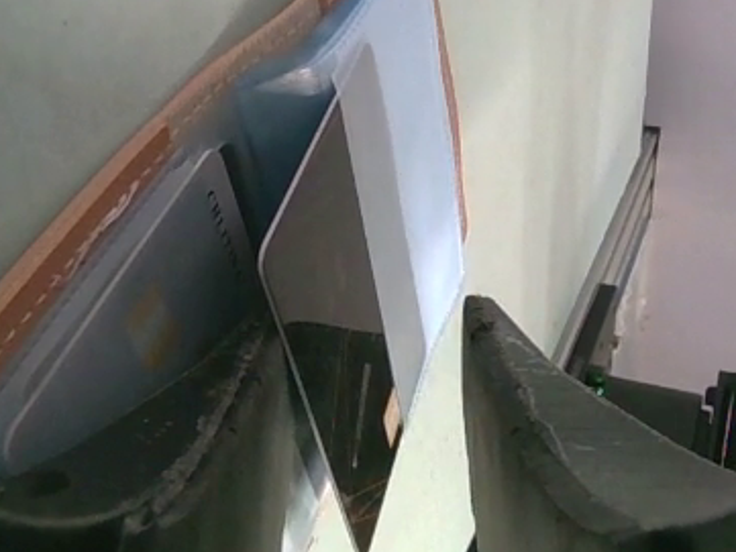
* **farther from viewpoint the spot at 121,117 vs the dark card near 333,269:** the dark card near 333,269
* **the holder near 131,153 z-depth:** 11.5 cm
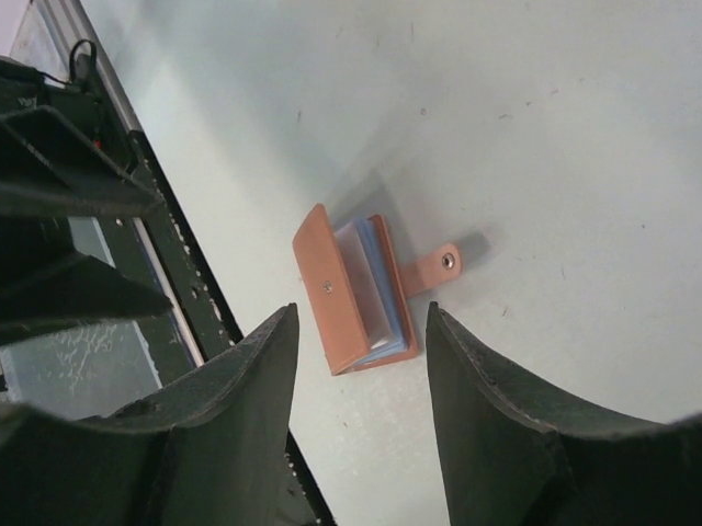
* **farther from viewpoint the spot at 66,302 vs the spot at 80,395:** the spot at 80,395
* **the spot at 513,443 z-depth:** 6.2 cm
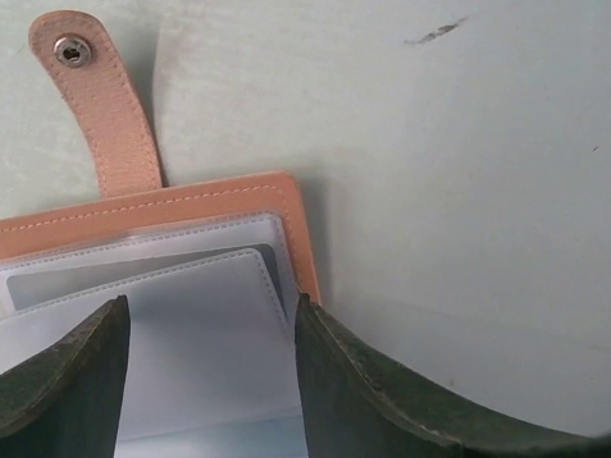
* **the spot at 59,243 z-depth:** 15.1 cm
